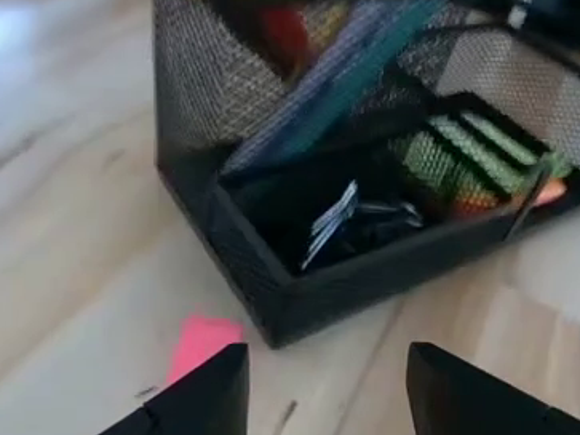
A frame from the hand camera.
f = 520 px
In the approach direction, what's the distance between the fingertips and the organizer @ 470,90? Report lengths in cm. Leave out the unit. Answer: 25
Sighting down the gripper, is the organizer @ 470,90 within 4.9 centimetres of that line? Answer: no
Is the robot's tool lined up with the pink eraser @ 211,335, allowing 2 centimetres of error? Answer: no
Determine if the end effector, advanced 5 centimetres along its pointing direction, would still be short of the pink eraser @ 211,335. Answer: yes
